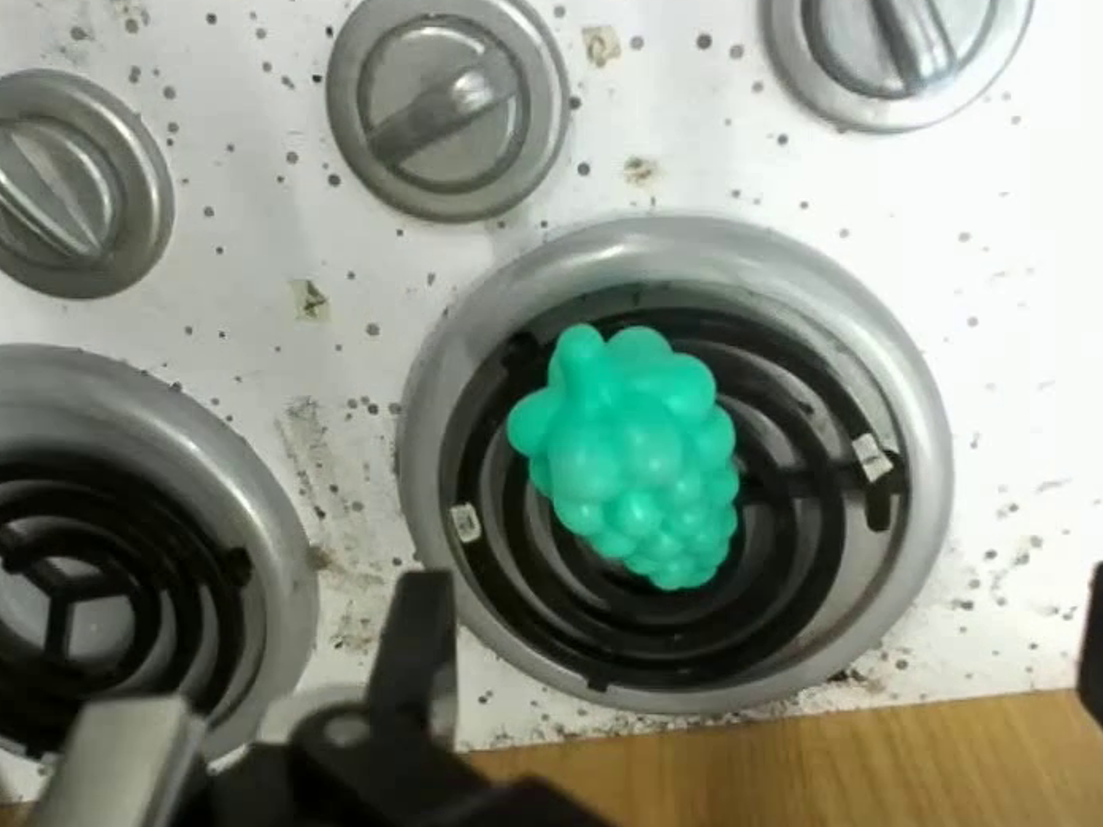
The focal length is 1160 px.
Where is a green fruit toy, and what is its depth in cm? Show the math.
Pixel: (635, 454)
Edge pixels: (580, 541), (701, 361)
Size in pixels = sqrt((701 - 580)^2 + (541 - 361)^2) = 217 px
Physical size: about 4.4 cm
Depth = focal length * physical size / size in pixels = 1160 * 4.4 / 217 = 23.5 cm
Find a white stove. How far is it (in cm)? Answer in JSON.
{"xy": [240, 267], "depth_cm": 28.1}
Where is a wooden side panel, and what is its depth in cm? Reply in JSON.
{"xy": [859, 757], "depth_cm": 30.2}
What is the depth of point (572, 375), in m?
0.229
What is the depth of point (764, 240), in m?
0.259
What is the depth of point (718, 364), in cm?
26.0
